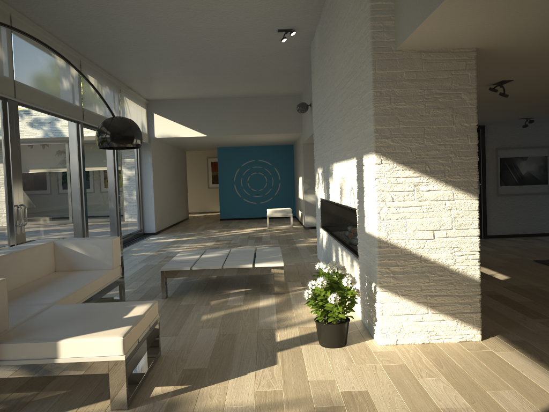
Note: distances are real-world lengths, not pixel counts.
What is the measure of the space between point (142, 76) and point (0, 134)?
390 cm

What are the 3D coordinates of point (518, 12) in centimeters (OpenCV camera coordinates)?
(126, -97, 246)

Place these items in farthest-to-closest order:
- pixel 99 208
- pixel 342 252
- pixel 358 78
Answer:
pixel 99 208
pixel 342 252
pixel 358 78

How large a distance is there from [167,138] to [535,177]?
7.60m

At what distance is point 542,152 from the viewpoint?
8.20 m

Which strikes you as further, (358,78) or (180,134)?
(180,134)

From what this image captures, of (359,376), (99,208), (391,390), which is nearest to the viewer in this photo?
(391,390)

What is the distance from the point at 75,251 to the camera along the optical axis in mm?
4343

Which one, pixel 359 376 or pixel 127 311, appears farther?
pixel 127 311

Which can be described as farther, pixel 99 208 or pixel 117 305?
pixel 99 208

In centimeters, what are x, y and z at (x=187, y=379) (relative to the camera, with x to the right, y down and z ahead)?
(-50, 104, 275)

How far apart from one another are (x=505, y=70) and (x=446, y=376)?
2.51 metres

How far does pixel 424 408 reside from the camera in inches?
90.7

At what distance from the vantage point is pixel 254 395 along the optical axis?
8.24 ft

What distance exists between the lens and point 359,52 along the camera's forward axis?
347 cm

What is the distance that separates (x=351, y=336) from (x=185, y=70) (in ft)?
19.6

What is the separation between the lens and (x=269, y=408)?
7.75 feet

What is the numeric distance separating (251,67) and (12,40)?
3.78 meters

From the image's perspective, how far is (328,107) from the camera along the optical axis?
16.9 feet

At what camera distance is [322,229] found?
628 centimetres

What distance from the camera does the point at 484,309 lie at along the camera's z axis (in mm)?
3953

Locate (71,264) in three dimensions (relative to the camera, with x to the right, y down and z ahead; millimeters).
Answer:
(-1855, 593, 4346)

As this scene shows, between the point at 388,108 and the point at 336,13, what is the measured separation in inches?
68.5
